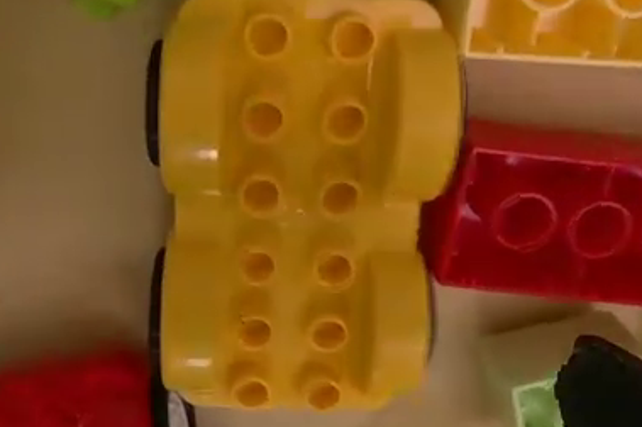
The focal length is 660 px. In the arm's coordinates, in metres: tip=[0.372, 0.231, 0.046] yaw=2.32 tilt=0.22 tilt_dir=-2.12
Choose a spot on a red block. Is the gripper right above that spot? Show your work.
Red block: at (595, 231)
Going straight down, the gripper lands at: (252, 242)
Offset right in the picture ≈ 0.073 m
Offset up in the picture ≈ 0.002 m
Picture right, in the arm's axes = (cos(yaw), sin(yaw)) = (cos(2.32), sin(2.32)) = (-0.681, 0.732)
Picture up, in the arm's axes = (-sin(yaw), cos(yaw)) = (-0.732, -0.681)
Move = offset right * picture right + offset up * picture up = 0.073 * (-0.681, 0.732) + 0.002 * (-0.732, -0.681) = (-0.051, 0.052) m
New position = tip + move = (0.372, 0.231) + (-0.051, 0.052) = (0.321, 0.283) m
Distance to move = sqrt((-0.051)^2 + 0.052^2) = 0.073 m
Lined up (within 0.02 m)? 0.073 >= 0.02, so no
